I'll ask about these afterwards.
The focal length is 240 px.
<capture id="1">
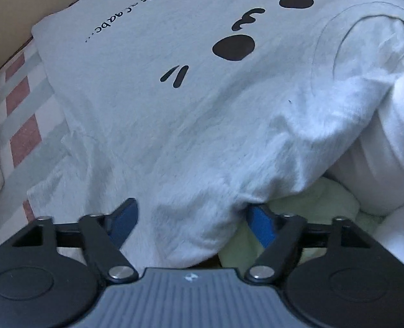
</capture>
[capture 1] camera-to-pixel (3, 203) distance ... 26.0 cm.
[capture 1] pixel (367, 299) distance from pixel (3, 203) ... 40.2 cm.
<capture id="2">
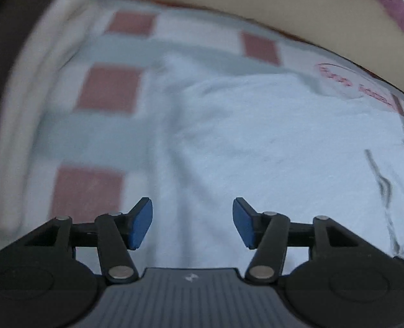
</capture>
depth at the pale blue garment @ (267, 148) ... 29.1 cm.
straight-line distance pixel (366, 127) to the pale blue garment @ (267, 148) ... 25.7 cm.
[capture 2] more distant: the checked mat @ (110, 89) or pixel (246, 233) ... The checked mat @ (110, 89).
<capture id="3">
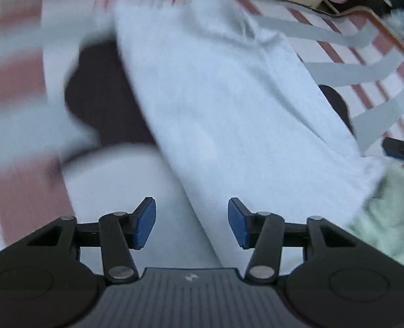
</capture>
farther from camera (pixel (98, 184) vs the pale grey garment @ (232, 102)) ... The pale grey garment @ (232, 102).
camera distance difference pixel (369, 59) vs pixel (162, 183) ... 41.9 cm.
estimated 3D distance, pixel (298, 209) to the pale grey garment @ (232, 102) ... 13.1 cm.
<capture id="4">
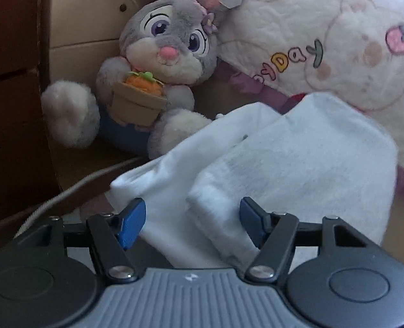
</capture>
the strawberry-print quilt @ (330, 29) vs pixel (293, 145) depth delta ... 14.3 cm.
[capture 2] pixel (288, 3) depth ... 32.2 cm.
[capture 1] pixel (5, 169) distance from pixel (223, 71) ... 35.2 cm.
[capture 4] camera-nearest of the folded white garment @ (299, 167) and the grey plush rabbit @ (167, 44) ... The folded white garment.
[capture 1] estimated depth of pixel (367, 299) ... 4.5 cm.
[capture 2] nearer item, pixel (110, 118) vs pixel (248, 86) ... Pixel (110, 118).
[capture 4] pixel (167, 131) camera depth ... 43.0 cm.
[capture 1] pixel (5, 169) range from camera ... 28.1 cm.
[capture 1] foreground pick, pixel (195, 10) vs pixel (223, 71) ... Pixel (223, 71).
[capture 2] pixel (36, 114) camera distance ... 20.0 cm.
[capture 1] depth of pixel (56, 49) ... 35.5 cm.
